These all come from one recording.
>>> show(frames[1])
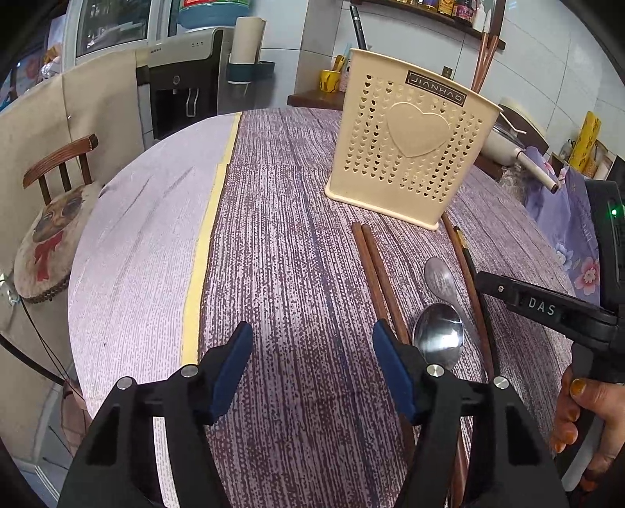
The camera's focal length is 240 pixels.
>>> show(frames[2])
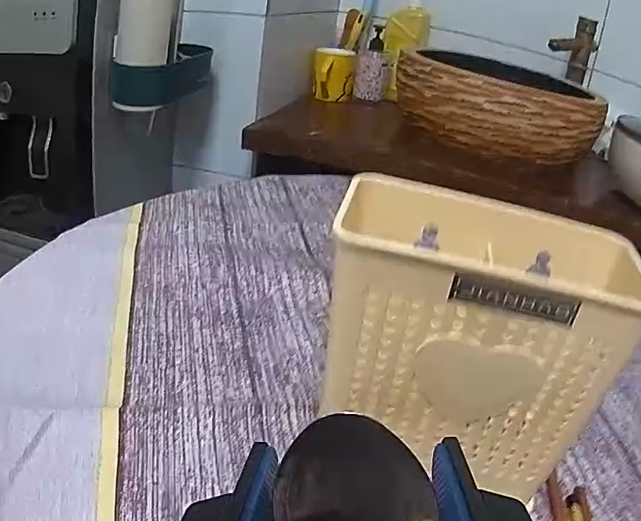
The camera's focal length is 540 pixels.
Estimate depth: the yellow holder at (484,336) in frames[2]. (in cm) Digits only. 20.7
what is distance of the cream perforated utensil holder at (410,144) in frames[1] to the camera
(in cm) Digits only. 17.9
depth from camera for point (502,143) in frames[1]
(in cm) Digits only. 51.6
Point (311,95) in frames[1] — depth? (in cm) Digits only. 72.6
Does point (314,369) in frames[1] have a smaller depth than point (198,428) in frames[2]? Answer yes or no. Yes
